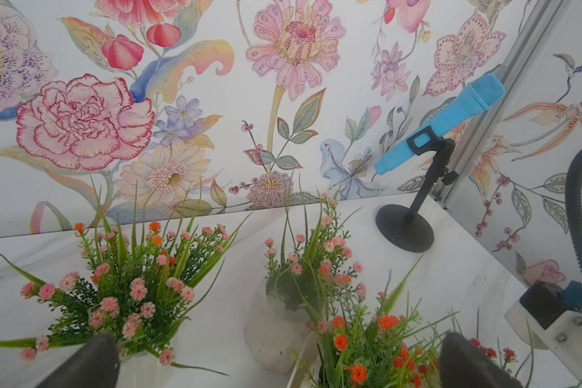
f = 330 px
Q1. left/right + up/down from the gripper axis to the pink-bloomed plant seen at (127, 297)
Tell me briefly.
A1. Go 11.4 centimeters to the left and 10.6 centimeters down.

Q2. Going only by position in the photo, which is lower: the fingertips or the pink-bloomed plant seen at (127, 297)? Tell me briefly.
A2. In the photo, the fingertips appear lower than the pink-bloomed plant seen at (127, 297).

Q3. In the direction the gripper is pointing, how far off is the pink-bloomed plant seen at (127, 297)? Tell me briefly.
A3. 11.8 centimeters more.

